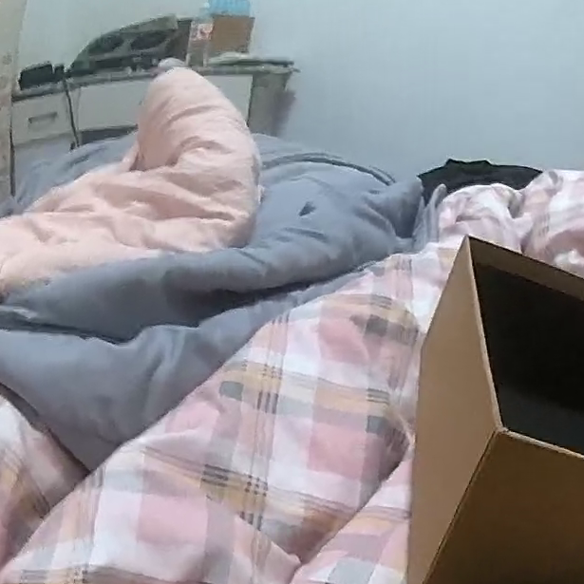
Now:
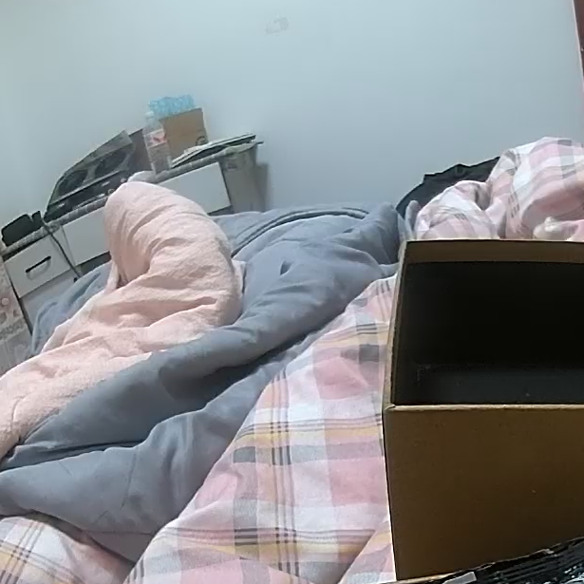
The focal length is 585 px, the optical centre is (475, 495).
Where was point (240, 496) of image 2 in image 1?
[219, 432]
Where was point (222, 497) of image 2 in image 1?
[199, 427]
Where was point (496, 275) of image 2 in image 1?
[535, 299]
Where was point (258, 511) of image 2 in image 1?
[234, 453]
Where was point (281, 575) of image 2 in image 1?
[245, 527]
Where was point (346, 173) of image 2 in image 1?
[365, 128]
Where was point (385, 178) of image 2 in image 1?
[399, 146]
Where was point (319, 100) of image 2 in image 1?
[368, 50]
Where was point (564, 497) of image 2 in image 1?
out of view
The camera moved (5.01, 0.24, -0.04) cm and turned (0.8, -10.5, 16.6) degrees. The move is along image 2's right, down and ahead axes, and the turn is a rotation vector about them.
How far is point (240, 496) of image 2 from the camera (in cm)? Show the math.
In image 1: (219, 432)
Lens distortion: too large to triangulate
Estimated depth ≈ 33.5 cm
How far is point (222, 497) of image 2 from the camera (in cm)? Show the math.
In image 1: (199, 427)
Lens distortion: too large to triangulate
Estimated depth ≈ 33.4 cm
